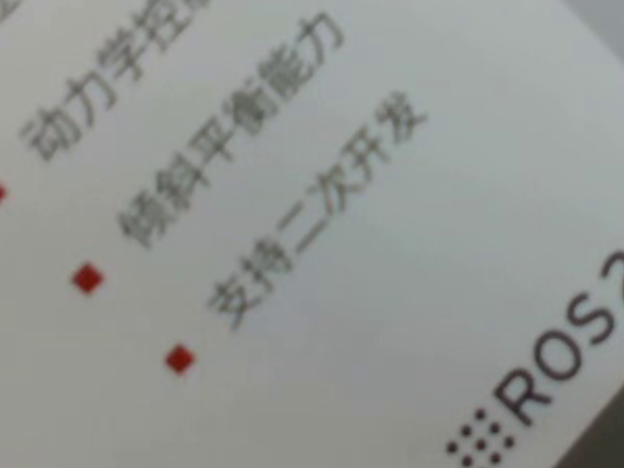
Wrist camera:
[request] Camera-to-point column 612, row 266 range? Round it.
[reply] Its depth is about 12cm.
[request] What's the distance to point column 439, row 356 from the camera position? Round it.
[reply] The camera is 11cm from point column 439, row 356.
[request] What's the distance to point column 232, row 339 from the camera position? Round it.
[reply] 11cm, roughly.
